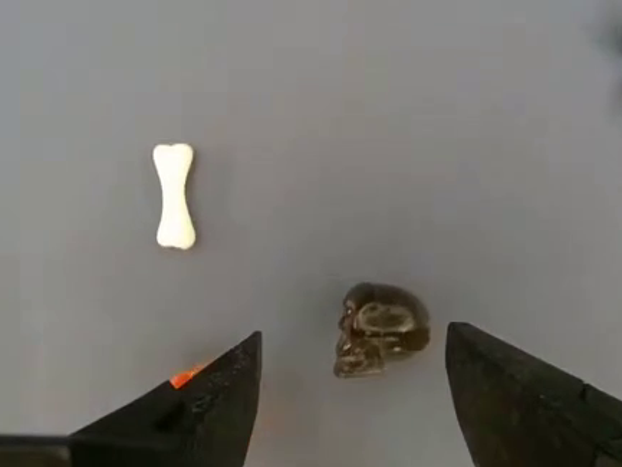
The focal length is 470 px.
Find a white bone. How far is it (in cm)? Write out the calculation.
Pixel: (173, 157)
Edge pixels: (173, 145), (175, 247)
Apparent span = √((175 − 173)² + (247 − 145)²) = 102 px
True span ≈ 2.4 cm
Depth = focal length × true span ÷ apparent span = 470 × 2.4 ÷ 102 = 11.1 cm
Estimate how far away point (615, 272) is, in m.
0.114
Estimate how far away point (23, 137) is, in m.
0.115
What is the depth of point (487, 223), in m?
0.113
